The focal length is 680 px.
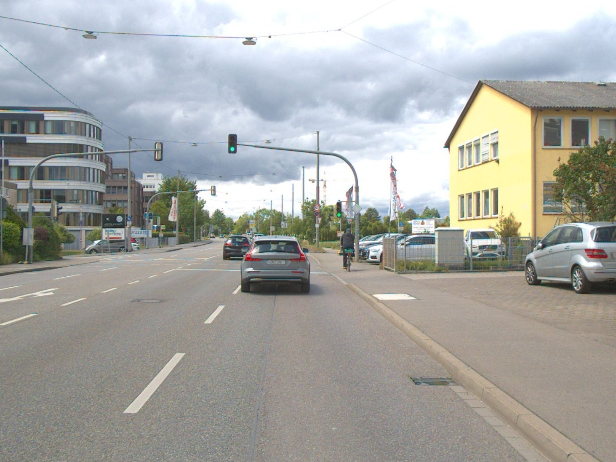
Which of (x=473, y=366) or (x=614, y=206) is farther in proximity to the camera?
(x=614, y=206)

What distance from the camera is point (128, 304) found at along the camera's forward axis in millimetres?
15303

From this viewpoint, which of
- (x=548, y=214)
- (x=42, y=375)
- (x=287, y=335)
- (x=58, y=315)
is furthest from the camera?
(x=548, y=214)

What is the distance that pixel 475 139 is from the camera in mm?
44963

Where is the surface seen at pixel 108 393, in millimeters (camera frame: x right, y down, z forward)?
(-1984, 1544, 6721)

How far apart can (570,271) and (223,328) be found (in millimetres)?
9056

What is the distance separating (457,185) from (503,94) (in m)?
10.1

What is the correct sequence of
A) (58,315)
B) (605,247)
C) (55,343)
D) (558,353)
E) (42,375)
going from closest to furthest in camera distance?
(42,375)
(558,353)
(55,343)
(58,315)
(605,247)

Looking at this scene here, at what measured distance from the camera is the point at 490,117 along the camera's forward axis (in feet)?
139

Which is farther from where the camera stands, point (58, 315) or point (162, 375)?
point (58, 315)

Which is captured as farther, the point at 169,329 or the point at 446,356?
the point at 169,329

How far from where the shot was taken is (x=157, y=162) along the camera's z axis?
3678 centimetres

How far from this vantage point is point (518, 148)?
38.2 m

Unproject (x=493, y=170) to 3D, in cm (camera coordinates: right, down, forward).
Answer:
(1140, -355, 4207)

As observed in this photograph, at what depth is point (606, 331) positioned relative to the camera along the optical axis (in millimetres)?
10114

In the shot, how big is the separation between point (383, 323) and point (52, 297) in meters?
8.92

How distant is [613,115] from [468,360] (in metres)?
33.2

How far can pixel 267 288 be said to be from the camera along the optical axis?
17.3 metres

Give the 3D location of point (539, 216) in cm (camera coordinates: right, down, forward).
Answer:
(1208, -70, 3565)

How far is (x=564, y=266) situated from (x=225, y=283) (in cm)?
1066

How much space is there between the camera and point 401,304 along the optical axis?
14432 mm

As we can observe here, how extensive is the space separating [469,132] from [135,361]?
41.0 metres

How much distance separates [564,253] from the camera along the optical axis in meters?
16.6
